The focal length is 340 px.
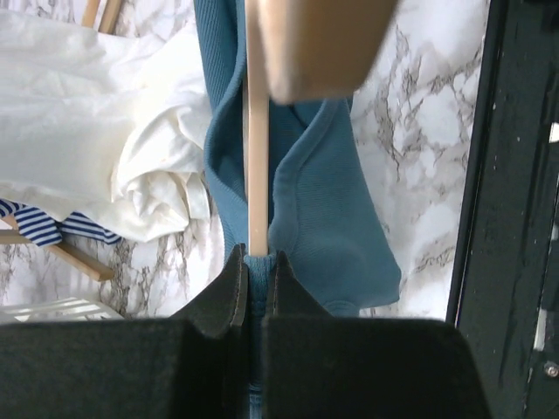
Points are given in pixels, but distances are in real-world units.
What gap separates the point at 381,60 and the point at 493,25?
0.103 m

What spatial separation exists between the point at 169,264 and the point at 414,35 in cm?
37.8

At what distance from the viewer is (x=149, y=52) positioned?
439mm

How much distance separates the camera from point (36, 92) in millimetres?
371

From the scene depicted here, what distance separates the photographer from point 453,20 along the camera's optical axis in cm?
32.9

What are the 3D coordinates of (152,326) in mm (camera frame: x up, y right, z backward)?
(-11, -13, -35)

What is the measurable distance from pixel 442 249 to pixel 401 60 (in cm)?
19.3

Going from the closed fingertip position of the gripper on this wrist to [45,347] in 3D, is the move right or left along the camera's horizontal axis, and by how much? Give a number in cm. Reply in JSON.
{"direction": "left", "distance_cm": 1.7}

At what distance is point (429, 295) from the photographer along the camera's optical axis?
328 mm

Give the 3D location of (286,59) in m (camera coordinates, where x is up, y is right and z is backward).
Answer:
(0.032, 0.001, -0.070)

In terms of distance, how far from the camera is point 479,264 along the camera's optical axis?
314 mm

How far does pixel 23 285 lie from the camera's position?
20.38 inches

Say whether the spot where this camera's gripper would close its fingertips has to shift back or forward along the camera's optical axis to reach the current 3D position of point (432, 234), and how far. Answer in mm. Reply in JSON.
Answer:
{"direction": "forward", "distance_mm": 180}

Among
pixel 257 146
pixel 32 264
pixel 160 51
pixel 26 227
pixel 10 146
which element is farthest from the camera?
pixel 32 264

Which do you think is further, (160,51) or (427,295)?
(160,51)

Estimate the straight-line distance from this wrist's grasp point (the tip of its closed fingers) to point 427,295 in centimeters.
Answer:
23.9

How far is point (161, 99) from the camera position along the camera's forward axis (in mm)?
350

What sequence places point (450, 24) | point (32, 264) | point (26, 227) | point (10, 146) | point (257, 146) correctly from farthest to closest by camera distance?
point (32, 264)
point (26, 227)
point (450, 24)
point (10, 146)
point (257, 146)

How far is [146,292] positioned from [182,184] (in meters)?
0.159

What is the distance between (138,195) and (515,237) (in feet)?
1.209

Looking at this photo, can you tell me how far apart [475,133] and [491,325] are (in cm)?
17.8

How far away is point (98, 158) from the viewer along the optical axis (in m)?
0.357

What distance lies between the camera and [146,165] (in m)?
0.335

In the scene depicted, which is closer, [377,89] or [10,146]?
[10,146]

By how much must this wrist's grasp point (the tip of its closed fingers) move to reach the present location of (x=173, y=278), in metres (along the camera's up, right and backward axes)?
(-0.061, -0.129, -0.277)

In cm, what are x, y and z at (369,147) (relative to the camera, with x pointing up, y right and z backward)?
(6.9, 9.1, -35.2)

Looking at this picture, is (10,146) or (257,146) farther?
(10,146)
